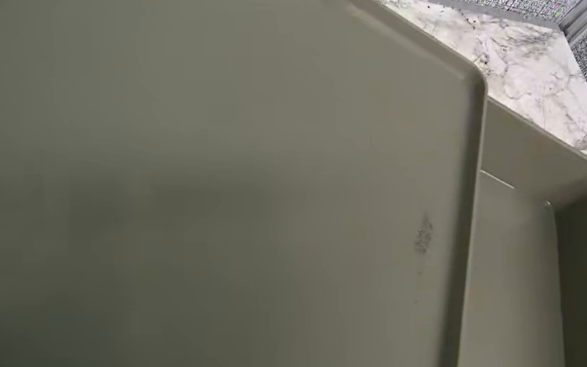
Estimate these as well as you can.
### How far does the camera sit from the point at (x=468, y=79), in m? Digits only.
0.248

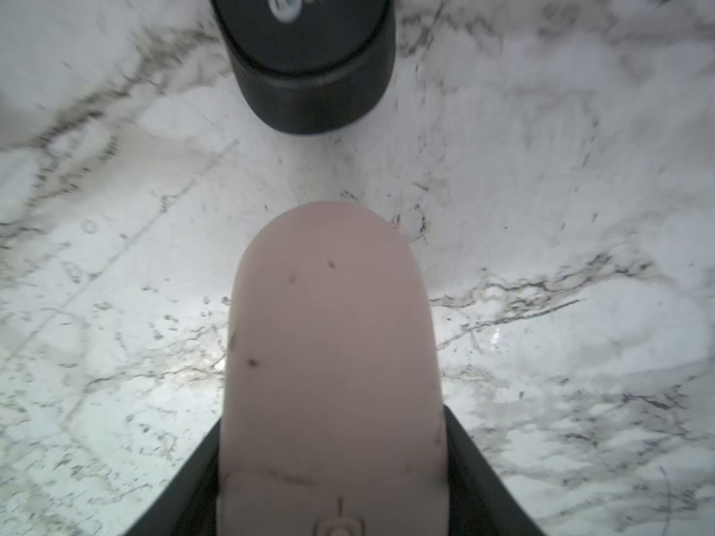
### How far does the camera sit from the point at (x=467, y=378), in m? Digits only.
0.157

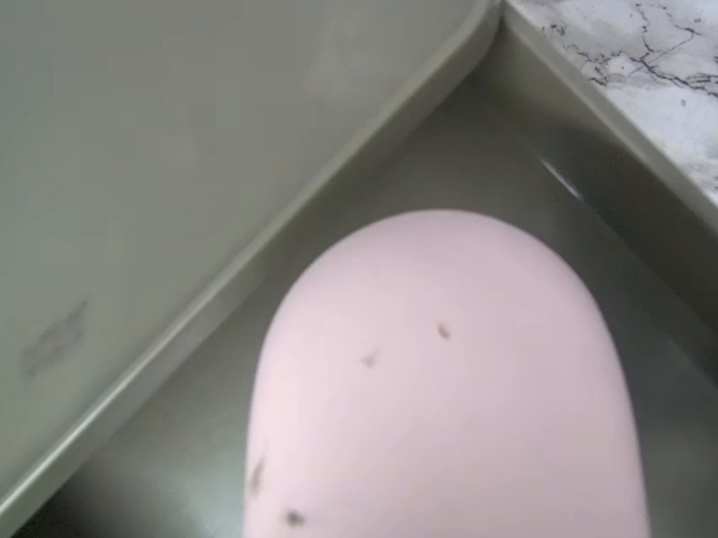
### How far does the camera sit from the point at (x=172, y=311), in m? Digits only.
0.107

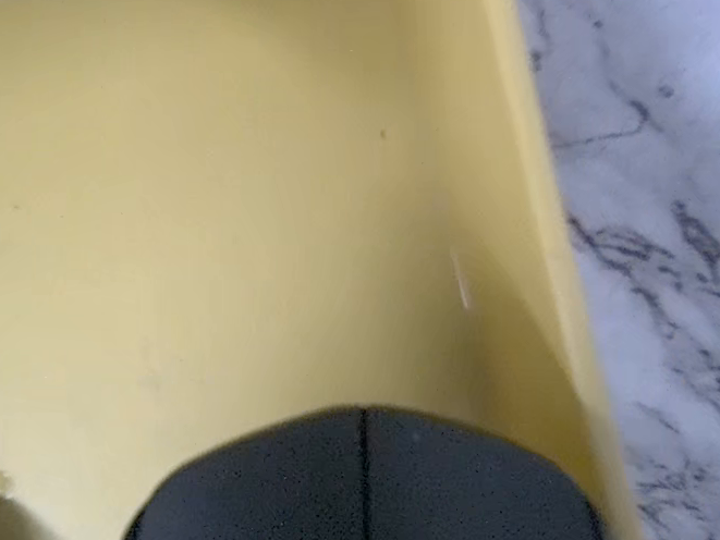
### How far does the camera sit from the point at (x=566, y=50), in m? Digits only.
0.142

